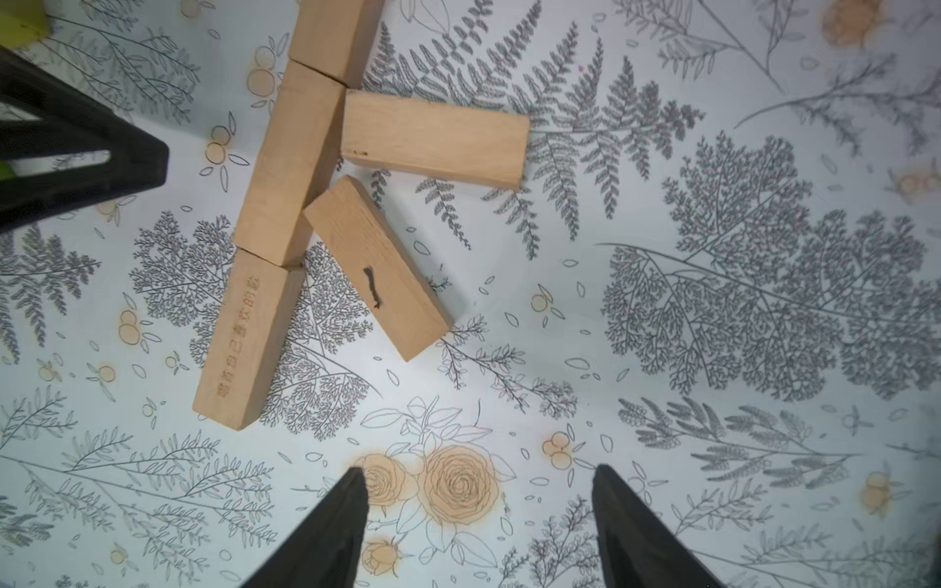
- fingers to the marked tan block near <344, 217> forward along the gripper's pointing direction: 8 centimetres
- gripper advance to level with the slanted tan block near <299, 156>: 8 centimetres
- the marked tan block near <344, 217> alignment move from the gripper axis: 6 centimetres left, then 5 centimetres up
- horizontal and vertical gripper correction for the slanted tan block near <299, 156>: 7 centimetres left, then 8 centimetres up
